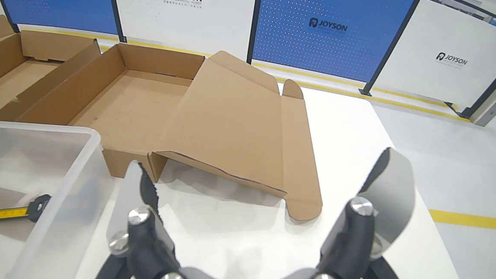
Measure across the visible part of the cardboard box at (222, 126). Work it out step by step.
True span ≈ 48.2 cm
Endpoints: (57, 87), (312, 148)
Span in pixels = √((312 - 57)² + (148 - 87)²) = 262 px
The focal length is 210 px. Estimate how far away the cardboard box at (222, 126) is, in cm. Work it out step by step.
Distance = focal length × true span / span in pixels = 210 × 48.2 / 262 = 38.6 cm
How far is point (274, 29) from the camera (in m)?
2.154
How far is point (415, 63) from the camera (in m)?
2.196
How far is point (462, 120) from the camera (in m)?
2.358
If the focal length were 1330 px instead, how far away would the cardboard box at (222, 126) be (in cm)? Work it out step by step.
Distance = focal length × true span / span in pixels = 1330 × 48.2 / 262 = 244.7 cm
